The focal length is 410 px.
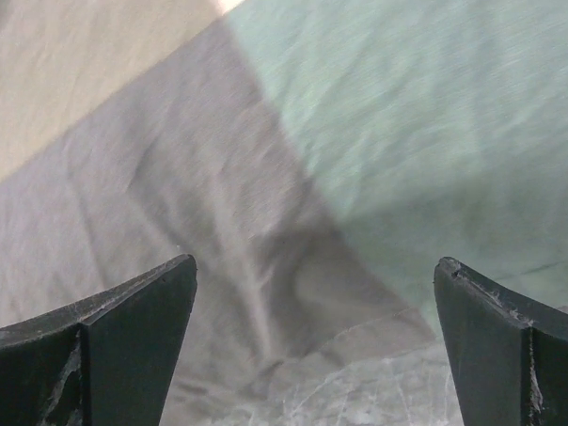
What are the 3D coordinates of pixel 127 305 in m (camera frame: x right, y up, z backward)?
(-0.038, -0.023, -0.105)

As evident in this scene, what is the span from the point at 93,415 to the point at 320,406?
0.811ft

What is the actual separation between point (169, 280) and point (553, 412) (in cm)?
10.5

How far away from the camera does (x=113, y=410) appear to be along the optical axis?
0.098 meters

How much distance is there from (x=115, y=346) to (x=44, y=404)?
23mm

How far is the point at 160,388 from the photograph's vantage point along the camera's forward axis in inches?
4.83

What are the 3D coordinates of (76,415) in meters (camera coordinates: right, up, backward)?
(-0.041, -0.040, -0.085)

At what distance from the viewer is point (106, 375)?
3.75 inches

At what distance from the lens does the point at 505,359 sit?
0.084 metres

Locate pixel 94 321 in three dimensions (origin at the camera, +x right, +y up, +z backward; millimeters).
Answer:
(-40, -23, -92)

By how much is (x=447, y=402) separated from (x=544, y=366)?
22.0 centimetres

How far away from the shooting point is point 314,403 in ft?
1.011

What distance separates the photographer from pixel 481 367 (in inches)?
3.86

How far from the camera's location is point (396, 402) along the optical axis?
275mm

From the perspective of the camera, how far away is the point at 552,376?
2.57 inches

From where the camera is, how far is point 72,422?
8.4 centimetres
